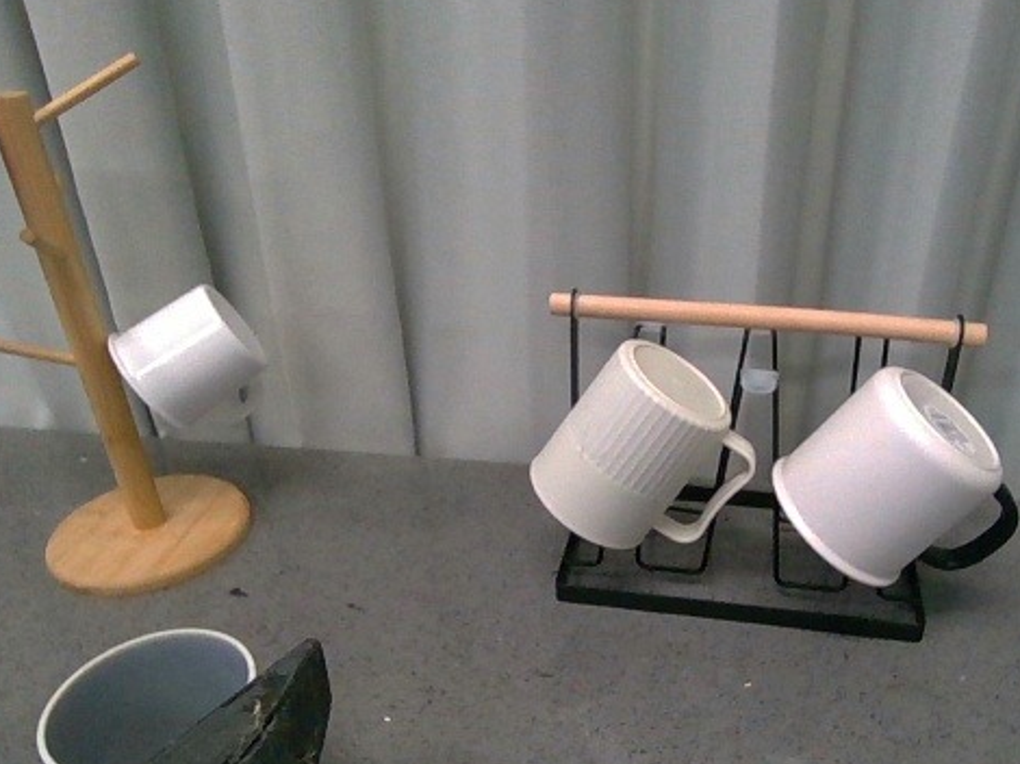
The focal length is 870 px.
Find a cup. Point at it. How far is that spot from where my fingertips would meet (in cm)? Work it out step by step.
Where the fingertips would meet: at (663, 662), depth ≈ 10.0 cm
Cup: at (649, 419), depth ≈ 45.5 cm
Forward = object depth - fingertip depth = 45.5 - 10.0 = 35.5 cm
Right of the fingertips ≈ 2.0 cm
Down from the fingertips ≈ -4.8 cm
Total distance = √(forward² + right² + down²) = √(35.5² + 2.0² + (-4.8)²) = 35.9 cm
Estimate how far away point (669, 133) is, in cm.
57.3
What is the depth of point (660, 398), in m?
0.452
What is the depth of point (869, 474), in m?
0.441
